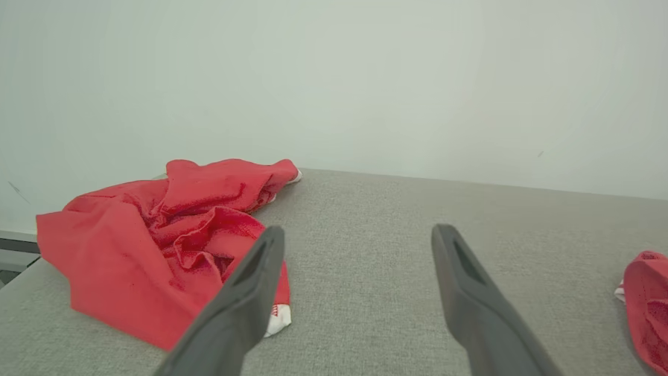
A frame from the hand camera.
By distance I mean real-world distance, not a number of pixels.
The distance of pixel x=632, y=280 from pixel x=106, y=312 is about 37.9 cm.
The difference in camera distance, pixel x=453, y=176 minus pixel x=268, y=293, is 56.8 cm.
Relative to the camera, pixel x=142, y=13 sits at a depth of 62.8 cm.
The distance from the camera to pixel x=83, y=36 is 65.4 cm.
